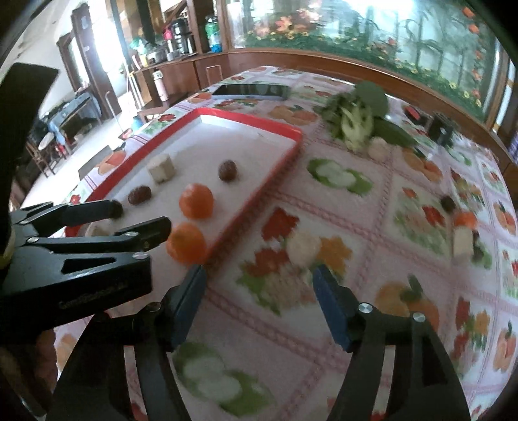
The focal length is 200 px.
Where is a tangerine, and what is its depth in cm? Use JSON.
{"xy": [197, 199], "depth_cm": 17.7}
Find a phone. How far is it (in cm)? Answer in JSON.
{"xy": [236, 91], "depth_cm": 37.1}
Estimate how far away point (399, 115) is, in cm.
32.0
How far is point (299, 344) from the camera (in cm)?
12.7
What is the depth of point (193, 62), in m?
1.007
